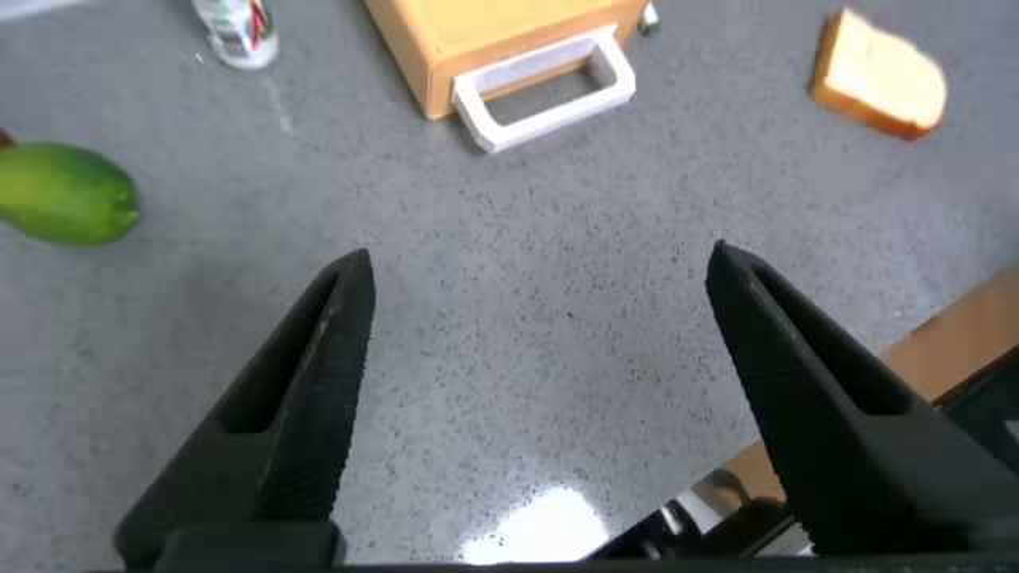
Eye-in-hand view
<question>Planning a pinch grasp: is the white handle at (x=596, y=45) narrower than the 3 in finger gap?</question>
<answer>yes</answer>
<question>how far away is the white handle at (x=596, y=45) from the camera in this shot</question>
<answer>42.7 cm</answer>
